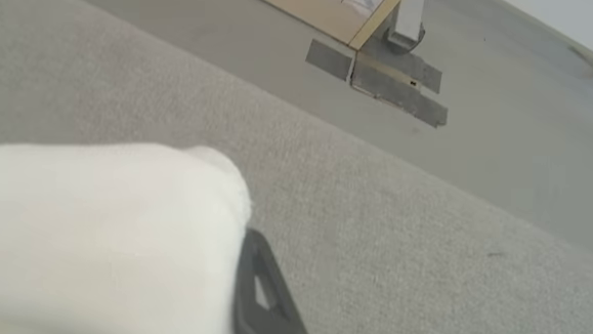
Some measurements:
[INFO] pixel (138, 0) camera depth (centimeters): 71.2
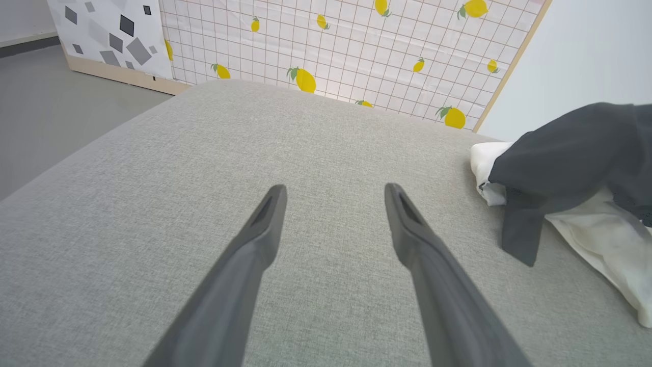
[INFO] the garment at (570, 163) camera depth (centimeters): 19.8
